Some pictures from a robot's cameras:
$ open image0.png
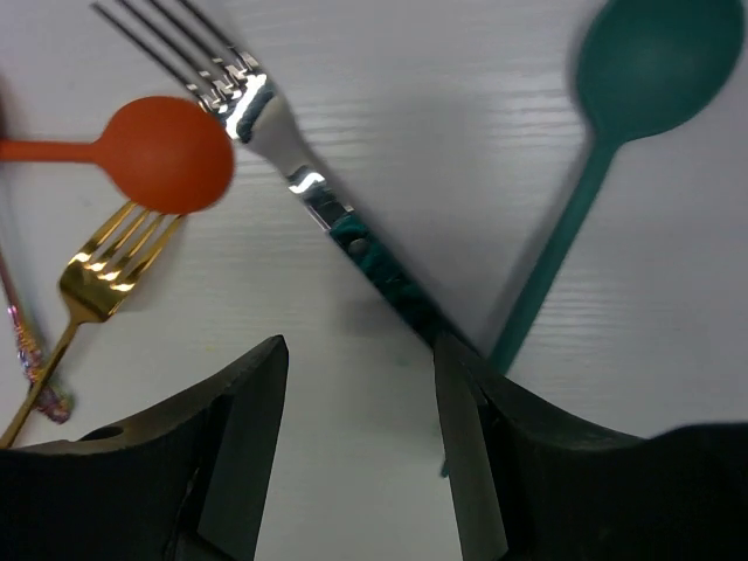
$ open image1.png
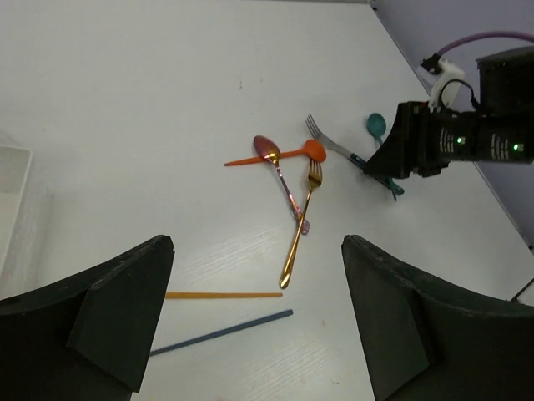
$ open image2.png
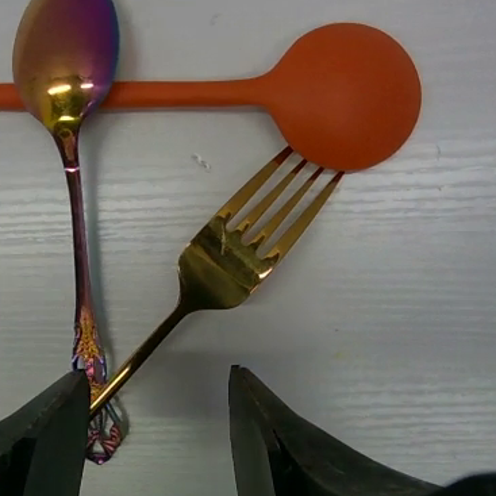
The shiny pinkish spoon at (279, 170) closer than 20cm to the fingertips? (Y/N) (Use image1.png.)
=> N
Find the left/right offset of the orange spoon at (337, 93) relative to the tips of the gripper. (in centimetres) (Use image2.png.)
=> That's 5.1cm to the right.
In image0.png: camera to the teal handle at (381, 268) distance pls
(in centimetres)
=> Roughly 16.3cm.
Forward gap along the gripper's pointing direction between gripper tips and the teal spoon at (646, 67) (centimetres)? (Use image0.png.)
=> Roughly 5.3cm ahead of the tips.
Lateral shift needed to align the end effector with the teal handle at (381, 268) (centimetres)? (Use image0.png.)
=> My estimate is 0.7cm to the right.
